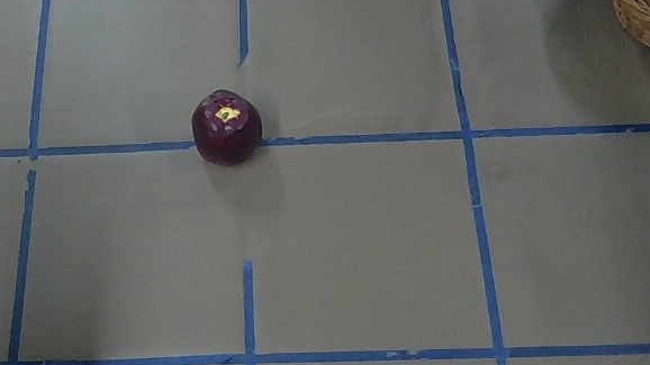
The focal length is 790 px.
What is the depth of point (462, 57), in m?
0.911
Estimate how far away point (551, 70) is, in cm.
90.3
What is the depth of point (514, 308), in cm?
79.6
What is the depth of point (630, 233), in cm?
82.1
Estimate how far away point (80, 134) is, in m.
0.902
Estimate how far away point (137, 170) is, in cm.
87.5
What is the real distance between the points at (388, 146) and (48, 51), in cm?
41.8
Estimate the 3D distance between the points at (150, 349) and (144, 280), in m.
0.073
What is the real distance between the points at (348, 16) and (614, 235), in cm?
38.3
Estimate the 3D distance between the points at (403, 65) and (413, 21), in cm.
6.5
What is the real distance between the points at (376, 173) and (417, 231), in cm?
7.8
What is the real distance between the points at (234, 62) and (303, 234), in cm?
22.6
